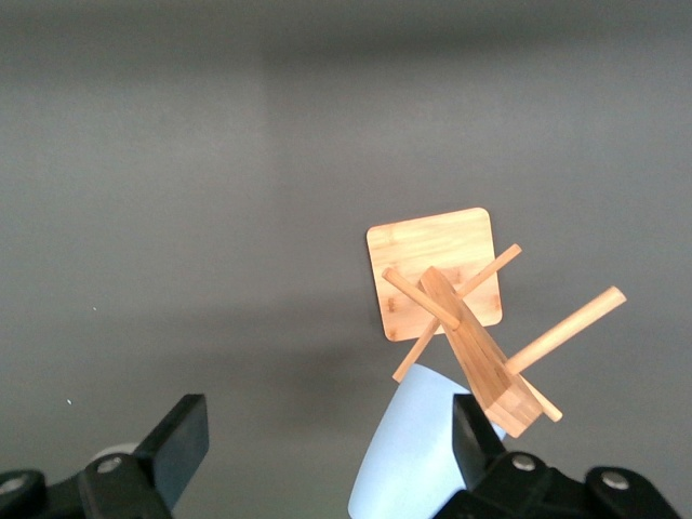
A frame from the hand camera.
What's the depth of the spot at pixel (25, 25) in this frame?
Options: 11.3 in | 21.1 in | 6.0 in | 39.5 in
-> 21.1 in
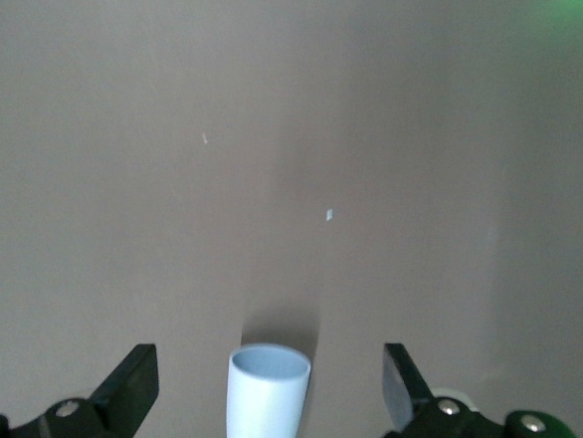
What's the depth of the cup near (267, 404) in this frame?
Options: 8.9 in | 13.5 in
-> 13.5 in
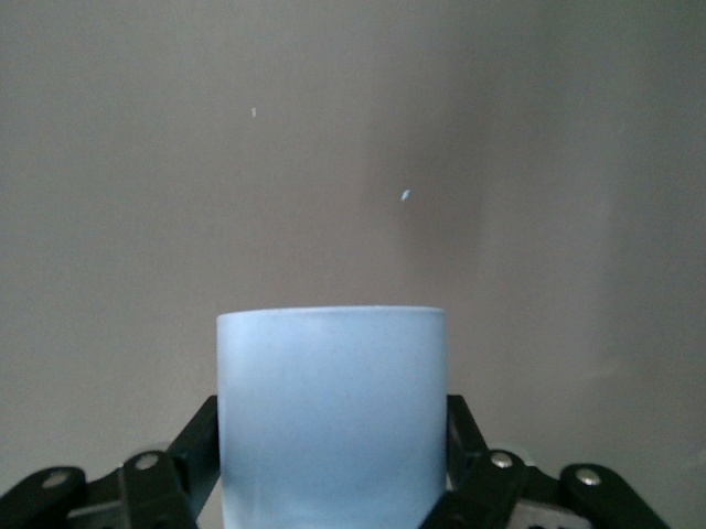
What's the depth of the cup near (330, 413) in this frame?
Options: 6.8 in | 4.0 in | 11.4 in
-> 4.0 in
